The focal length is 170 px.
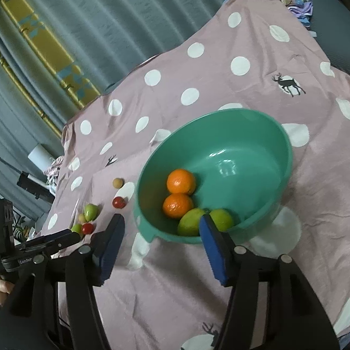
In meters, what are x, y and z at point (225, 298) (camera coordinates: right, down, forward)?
(0.057, 0.134, 0.136)

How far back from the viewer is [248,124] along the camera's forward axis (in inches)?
8.59

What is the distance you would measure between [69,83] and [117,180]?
3.092ft

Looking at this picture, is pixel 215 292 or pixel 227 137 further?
pixel 227 137

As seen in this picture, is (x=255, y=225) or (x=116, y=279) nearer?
(x=255, y=225)

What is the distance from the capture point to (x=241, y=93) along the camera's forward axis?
0.40 meters

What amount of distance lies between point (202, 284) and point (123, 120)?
25.28 inches

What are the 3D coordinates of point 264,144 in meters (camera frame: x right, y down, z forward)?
(0.130, -0.044, 0.212)

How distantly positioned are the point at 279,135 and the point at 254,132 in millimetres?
62

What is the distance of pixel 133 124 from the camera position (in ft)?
2.01

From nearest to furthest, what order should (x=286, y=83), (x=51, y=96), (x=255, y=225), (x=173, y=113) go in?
(x=255, y=225)
(x=286, y=83)
(x=173, y=113)
(x=51, y=96)

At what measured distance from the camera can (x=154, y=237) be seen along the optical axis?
159 mm

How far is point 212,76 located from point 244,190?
419mm

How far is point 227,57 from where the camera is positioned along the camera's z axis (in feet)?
1.36

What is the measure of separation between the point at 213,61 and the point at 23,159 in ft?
6.04

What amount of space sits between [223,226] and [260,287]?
0.281 ft

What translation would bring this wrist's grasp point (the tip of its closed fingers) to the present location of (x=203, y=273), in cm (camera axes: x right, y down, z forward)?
(4.4, 8.0, 4.1)

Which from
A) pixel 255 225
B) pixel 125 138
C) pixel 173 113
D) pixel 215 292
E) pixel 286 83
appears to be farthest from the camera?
pixel 125 138

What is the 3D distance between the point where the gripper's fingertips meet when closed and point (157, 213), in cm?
10.0

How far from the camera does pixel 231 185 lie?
23.9cm

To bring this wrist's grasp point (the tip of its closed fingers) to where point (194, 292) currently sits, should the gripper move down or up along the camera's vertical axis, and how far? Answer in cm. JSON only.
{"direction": "down", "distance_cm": 8.7}

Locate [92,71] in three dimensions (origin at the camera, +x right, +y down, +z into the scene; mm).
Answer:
(-526, -682, 821)

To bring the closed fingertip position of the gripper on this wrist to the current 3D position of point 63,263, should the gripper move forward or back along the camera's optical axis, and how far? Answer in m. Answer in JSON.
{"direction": "back", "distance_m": 0.070}

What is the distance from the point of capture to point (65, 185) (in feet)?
2.07

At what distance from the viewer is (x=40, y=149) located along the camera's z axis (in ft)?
3.27

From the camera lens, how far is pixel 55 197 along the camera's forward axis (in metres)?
0.60

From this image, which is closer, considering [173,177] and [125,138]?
[173,177]
